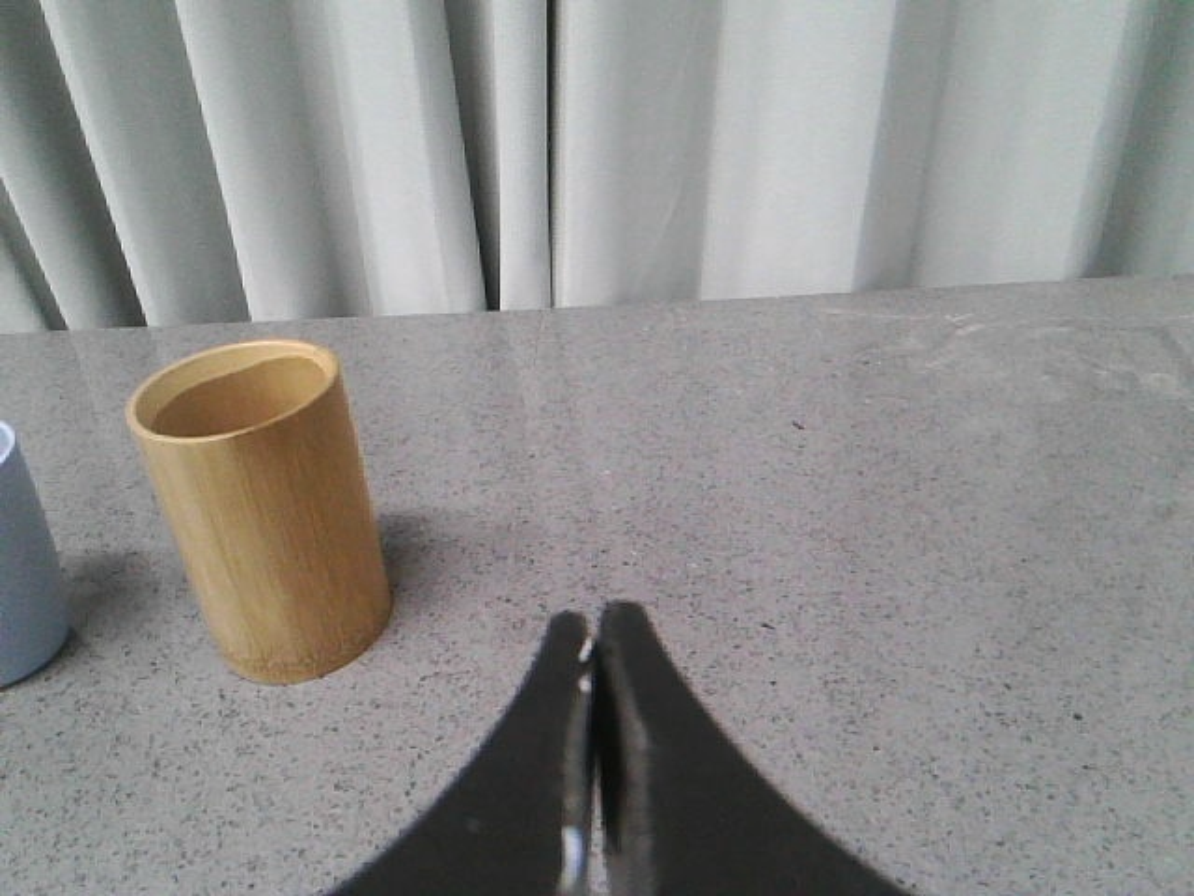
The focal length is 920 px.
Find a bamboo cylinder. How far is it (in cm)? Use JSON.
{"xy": [262, 503], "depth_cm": 35.0}
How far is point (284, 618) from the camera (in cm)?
38.1
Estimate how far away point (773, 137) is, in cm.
67.6
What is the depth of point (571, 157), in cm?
66.2
